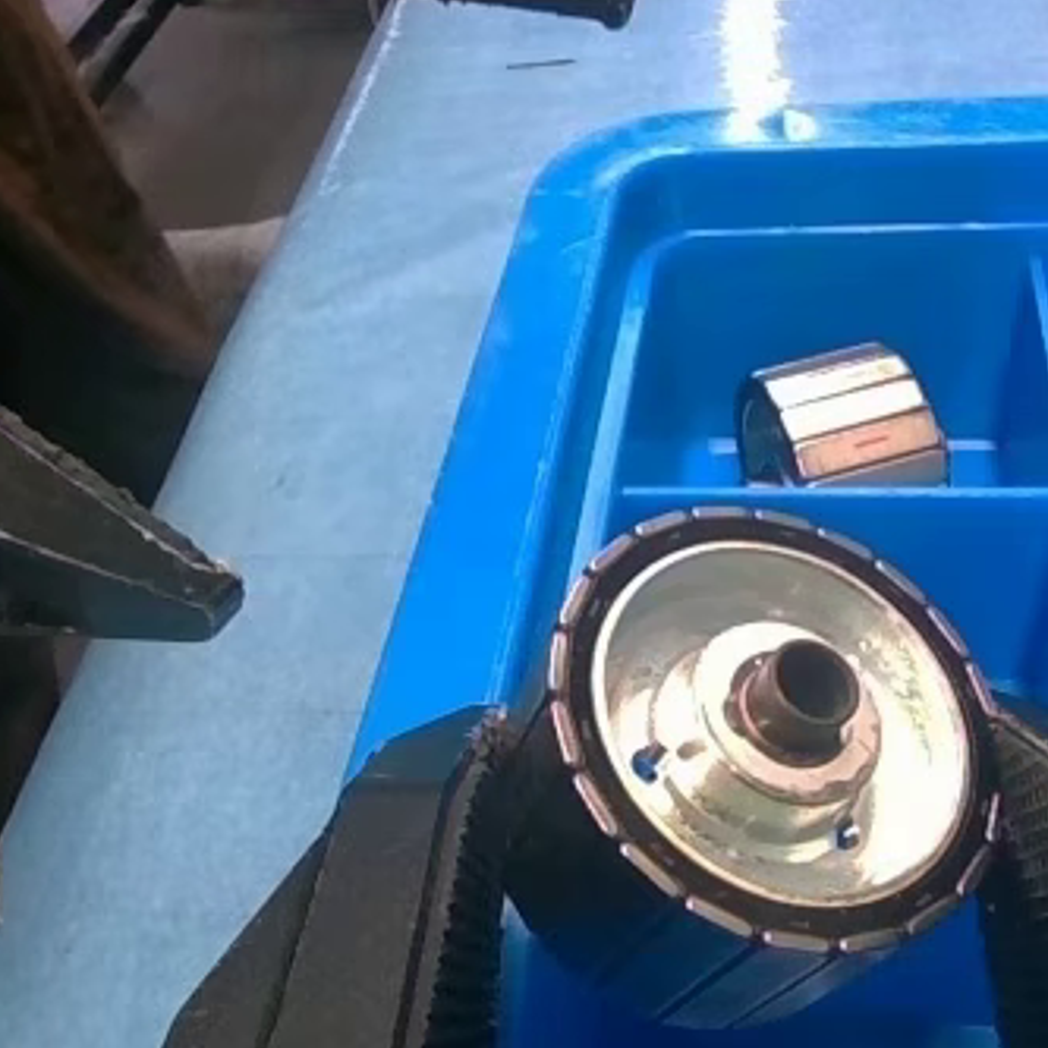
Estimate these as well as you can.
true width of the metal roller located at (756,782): 34 millimetres
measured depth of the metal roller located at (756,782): 87 millimetres
